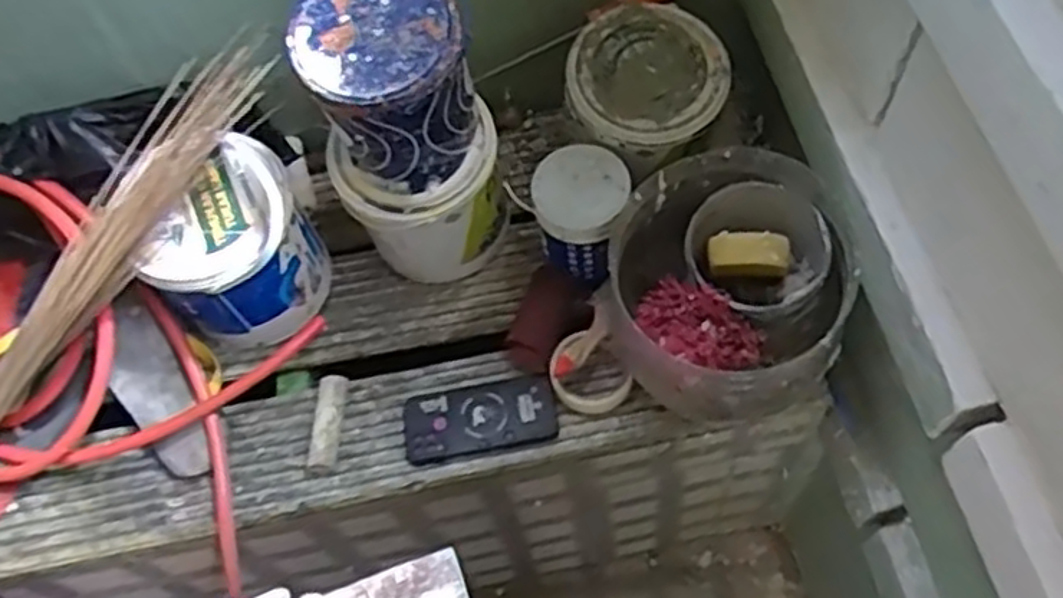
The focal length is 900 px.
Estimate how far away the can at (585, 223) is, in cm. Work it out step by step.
Endpoints: (588, 144), (588, 289)
Physical span ≈ 16.8 cm
Span in pixels = 289 − 144 = 145 px
Depth = focal length × physical span / span in pixels = 900 × 16.8 / 145 = 104.3 cm
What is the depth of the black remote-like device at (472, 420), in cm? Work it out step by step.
Endpoints: (402, 433), (556, 405)
Physical span ≈ 17.5 cm
Span in pixels = √((556 − 402)² + (433 − 405)²) = 157 px
Depth = focal length × physical span / span in pixels = 900 × 17.5 / 157 = 100.3 cm
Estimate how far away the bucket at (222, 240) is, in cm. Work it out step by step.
Endpoints: (285, 165), (175, 311)
Physical span ≈ 20.3 cm
Span in pixels = √((285 − 175)² + (311 − 165)²) = 183 px
Depth = focal length × physical span / span in pixels = 900 × 20.3 / 183 = 99.8 cm
